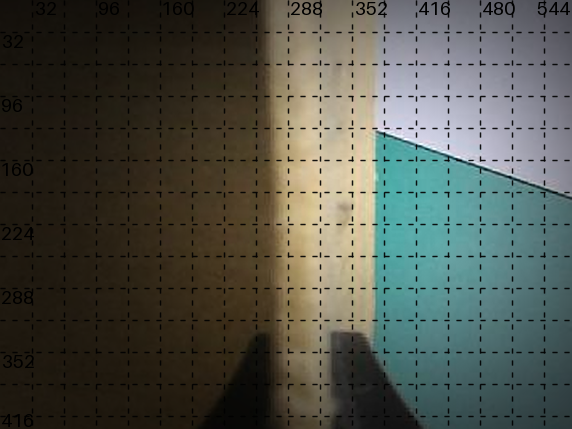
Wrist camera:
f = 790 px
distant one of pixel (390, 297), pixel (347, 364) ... pixel (390, 297)
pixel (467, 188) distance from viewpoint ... 0.550 metres
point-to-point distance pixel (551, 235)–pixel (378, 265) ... 0.116 metres
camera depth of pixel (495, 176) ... 0.552 metres
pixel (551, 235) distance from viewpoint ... 0.522 metres
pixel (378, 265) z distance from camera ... 0.527 metres
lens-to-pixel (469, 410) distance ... 0.467 metres
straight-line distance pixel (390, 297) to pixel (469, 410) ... 0.085 metres
